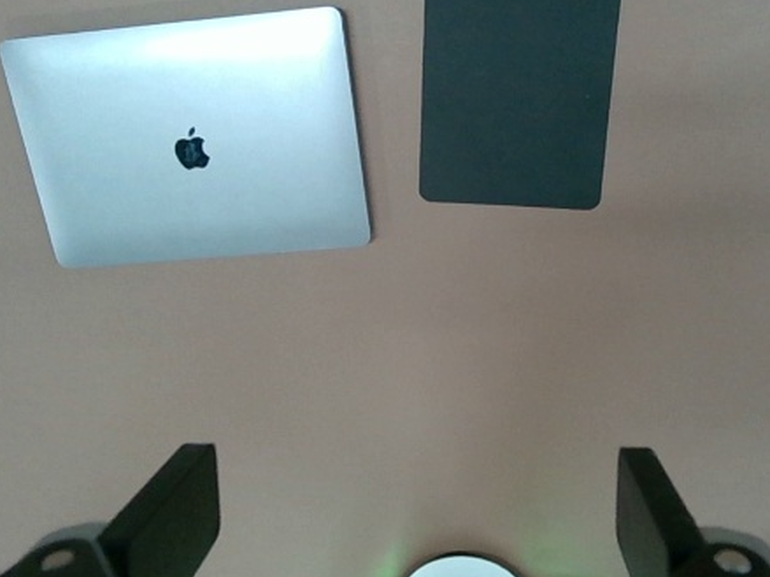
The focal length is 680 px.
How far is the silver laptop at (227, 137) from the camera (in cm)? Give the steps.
True size ≈ 30.3 cm
Edge pixels: (30, 158), (355, 125)
Size in the image = √((355 - 30)² + (158 - 125)²) = 327 px
Distance from the camera = focal length × true size / size in the image = 680 × 30.3 / 327 = 63.0 cm
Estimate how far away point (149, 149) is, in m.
0.610
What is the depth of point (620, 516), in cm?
15.0
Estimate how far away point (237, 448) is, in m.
0.708
